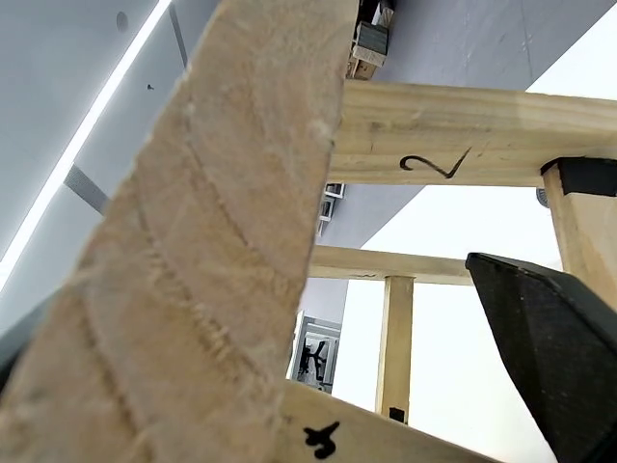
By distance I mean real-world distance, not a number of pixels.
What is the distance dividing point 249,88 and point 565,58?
34.3cm

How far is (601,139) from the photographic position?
0.311ft

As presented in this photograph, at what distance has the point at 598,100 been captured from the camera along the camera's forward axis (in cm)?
9.2

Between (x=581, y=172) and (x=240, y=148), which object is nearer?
(x=240, y=148)

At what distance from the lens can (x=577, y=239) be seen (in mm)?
99

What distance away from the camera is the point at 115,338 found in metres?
0.05

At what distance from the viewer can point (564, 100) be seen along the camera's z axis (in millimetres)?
91

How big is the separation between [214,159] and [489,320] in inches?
3.28

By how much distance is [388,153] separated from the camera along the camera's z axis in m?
0.11

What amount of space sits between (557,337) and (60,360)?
0.09 meters

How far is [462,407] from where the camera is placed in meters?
0.30

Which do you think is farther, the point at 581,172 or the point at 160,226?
the point at 581,172

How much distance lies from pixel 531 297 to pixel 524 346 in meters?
0.01

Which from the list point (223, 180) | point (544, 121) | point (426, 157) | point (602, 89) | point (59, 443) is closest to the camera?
point (59, 443)

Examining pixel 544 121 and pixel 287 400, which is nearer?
pixel 287 400

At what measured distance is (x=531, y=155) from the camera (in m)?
0.10

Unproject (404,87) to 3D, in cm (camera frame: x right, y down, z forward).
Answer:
(2.8, -5.2, 9.6)

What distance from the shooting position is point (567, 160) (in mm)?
99

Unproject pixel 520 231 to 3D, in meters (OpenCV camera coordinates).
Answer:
(0.190, -0.015, 0.276)

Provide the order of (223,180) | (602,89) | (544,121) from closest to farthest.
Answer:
(223,180)
(544,121)
(602,89)

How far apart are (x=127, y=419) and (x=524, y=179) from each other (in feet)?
0.49

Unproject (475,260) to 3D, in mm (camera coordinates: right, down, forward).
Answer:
(48, 4, 89)
